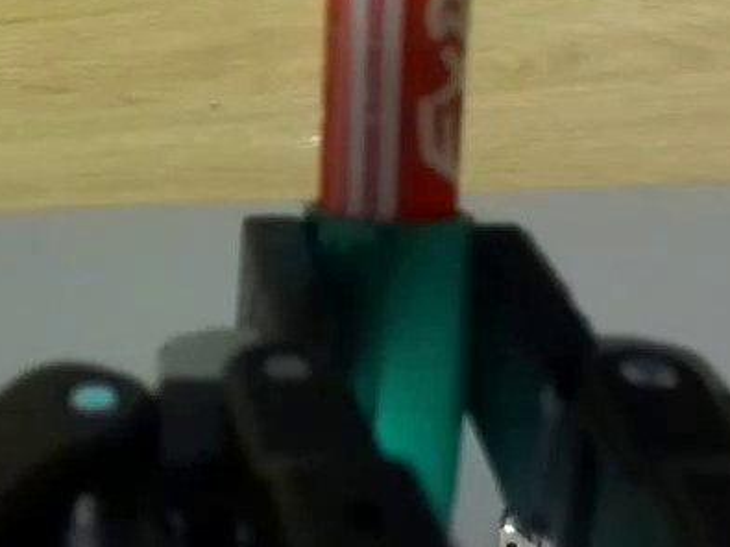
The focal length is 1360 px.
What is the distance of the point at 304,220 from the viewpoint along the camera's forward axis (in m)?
0.164

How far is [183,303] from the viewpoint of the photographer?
0.856m

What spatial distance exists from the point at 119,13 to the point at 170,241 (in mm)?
495

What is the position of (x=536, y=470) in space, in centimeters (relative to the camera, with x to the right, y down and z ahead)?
(1.7, 2.0, 14.6)

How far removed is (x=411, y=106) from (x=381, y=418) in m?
0.037

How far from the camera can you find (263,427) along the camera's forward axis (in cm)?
11.7

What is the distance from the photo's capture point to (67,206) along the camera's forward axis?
528 millimetres

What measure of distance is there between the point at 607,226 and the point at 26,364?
1.219 feet

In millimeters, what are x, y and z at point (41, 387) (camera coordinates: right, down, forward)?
(-29, 10, 119)

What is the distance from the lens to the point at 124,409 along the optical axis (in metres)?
0.118

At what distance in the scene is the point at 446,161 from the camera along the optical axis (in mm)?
164

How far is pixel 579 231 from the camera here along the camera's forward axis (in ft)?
2.619

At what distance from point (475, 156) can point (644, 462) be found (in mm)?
366

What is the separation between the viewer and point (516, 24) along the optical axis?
15.52 inches

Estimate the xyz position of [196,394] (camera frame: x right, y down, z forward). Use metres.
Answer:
(-0.016, 0.012, 0.131)

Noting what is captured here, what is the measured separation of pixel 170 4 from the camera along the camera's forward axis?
0.381 metres
